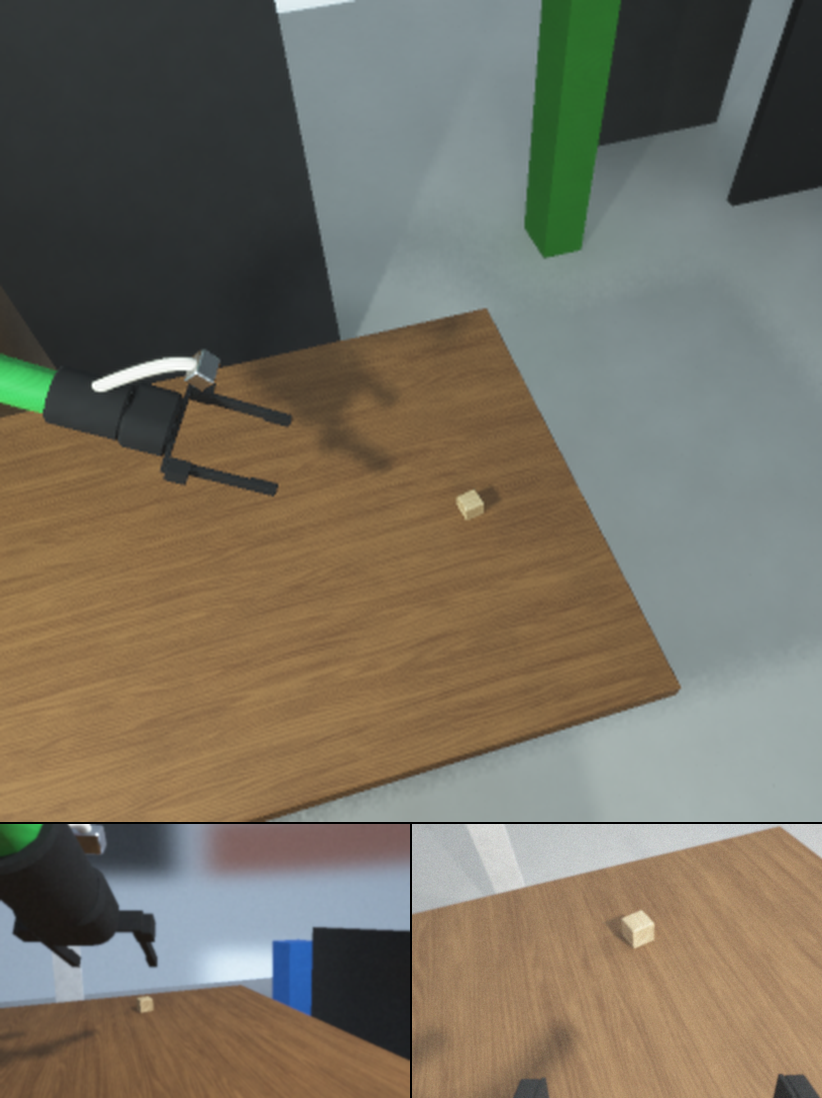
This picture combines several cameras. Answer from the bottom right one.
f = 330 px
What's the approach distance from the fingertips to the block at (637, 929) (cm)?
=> About 23.5 centimetres, forward only.
